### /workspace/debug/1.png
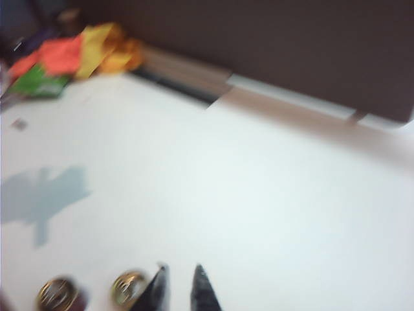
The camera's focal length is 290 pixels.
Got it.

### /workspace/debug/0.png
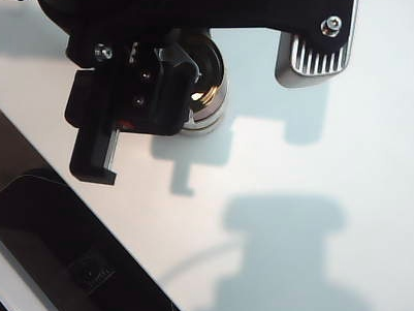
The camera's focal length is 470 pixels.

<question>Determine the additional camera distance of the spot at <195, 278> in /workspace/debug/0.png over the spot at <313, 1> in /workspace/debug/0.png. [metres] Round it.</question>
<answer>The depth of the spot at <195, 278> in /workspace/debug/0.png minus the depth of the spot at <313, 1> in /workspace/debug/0.png comes out to 0.21 meters.</answer>
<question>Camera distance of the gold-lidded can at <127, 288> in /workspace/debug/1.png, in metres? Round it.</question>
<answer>The distance from the camera to the gold-lidded can at <127, 288> in /workspace/debug/1.png is 0.40 meters.</answer>
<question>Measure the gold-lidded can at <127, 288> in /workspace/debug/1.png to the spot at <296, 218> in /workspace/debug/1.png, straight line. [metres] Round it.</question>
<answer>A straight line from the gold-lidded can at <127, 288> in /workspace/debug/1.png to the spot at <296, 218> in /workspace/debug/1.png would be 0.28 meters long.</answer>
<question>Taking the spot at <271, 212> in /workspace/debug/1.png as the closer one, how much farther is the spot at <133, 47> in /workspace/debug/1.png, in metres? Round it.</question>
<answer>The spot at <133, 47> in /workspace/debug/1.png is farther from the camera than the spot at <271, 212> in /workspace/debug/1.png by 0.46 meters.</answer>
